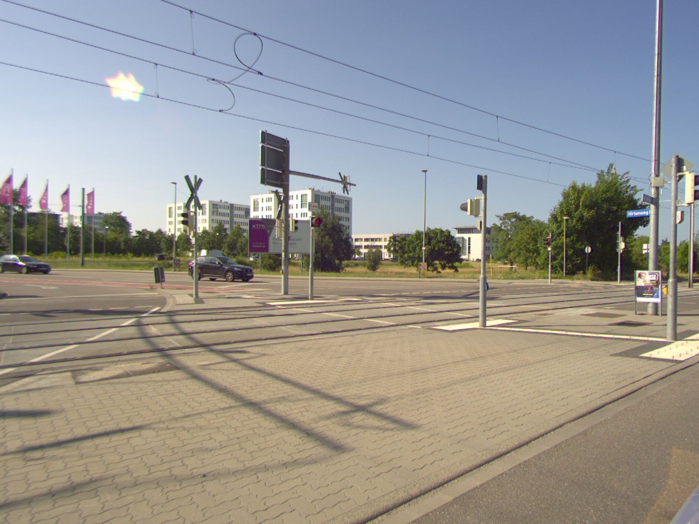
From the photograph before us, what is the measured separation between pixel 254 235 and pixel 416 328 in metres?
44.8

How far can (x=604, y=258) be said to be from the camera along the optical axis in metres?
42.4

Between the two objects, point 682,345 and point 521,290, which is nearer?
point 682,345

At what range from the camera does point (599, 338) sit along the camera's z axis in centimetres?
840

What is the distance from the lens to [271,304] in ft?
48.9

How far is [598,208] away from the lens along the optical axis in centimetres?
4016

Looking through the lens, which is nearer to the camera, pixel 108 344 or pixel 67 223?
pixel 108 344

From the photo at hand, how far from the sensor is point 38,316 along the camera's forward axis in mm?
11469

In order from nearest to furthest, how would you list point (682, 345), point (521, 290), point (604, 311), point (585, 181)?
point (682, 345) → point (604, 311) → point (521, 290) → point (585, 181)

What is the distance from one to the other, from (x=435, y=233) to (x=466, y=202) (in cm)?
4508

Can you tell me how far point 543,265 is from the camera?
41.0m

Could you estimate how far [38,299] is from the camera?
16519 mm

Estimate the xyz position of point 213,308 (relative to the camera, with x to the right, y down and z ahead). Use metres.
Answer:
(-4.12, 1.37, 13.66)

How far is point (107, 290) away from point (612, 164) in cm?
4406

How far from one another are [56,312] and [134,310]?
1.90 m

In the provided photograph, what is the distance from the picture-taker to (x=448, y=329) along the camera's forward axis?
974cm

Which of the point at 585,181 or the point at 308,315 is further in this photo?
the point at 585,181

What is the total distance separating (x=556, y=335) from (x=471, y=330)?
1.70 meters

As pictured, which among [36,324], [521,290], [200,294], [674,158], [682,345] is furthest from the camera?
[521,290]

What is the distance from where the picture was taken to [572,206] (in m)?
40.6

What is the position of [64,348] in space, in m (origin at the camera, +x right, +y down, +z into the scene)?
(-4.81, 1.42, 7.66)

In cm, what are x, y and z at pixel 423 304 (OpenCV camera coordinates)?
(264, 144, 1558)

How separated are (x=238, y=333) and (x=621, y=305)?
13555mm
